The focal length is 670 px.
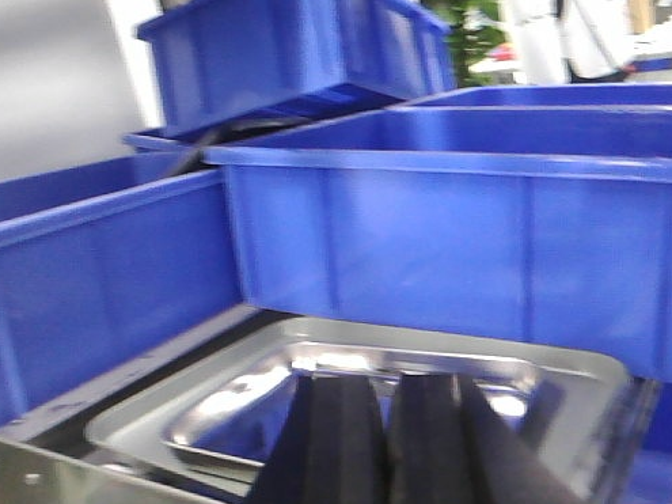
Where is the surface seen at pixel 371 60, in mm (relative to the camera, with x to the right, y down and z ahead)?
(50, -273, 949)

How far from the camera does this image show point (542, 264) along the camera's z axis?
527 mm

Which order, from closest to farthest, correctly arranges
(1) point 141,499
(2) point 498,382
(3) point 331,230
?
1. (1) point 141,499
2. (2) point 498,382
3. (3) point 331,230

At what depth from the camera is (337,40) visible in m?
0.861

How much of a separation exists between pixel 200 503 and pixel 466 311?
278 millimetres

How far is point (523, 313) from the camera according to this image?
545 millimetres

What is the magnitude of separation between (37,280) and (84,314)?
0.056 meters

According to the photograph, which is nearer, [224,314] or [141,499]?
[141,499]

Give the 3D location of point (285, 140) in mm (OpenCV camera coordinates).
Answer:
(-58, -129, 778)

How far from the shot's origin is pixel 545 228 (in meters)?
0.516

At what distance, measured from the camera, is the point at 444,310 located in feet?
1.937

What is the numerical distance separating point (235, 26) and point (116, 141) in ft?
1.014

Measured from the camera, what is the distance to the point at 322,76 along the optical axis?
0.877m

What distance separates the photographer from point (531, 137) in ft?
2.855

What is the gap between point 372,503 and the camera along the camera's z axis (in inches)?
3.32

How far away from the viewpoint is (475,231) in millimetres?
546

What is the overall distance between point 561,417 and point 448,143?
54.8 centimetres

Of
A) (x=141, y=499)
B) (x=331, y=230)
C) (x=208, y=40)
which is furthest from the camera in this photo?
(x=208, y=40)

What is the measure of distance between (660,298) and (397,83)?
0.636 metres

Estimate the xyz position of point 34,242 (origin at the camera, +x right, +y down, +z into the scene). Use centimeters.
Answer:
(-24.8, -0.8, 57.4)

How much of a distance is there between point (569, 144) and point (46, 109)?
29.76 inches

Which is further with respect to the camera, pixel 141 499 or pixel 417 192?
pixel 417 192
